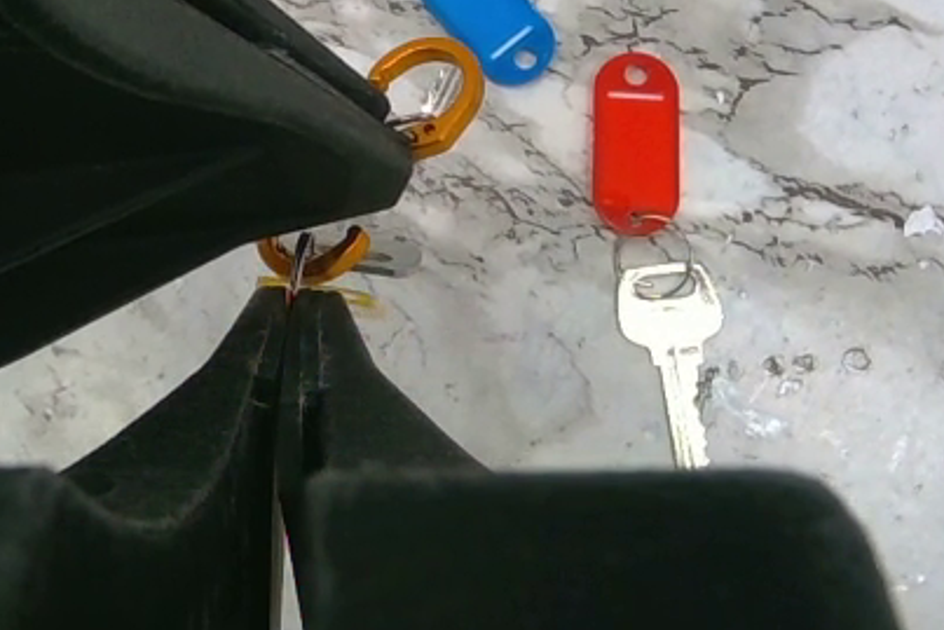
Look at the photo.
Which side of centre, right or left, is the only one the red tag located at (x=638, y=94) is absent from?
Answer:
left
If this image were projected onto a thin screen and watched from behind the screen, would the red tag located at (x=638, y=94) appear to the left or right of the blue tag located at (x=481, y=5)?
Answer:
left
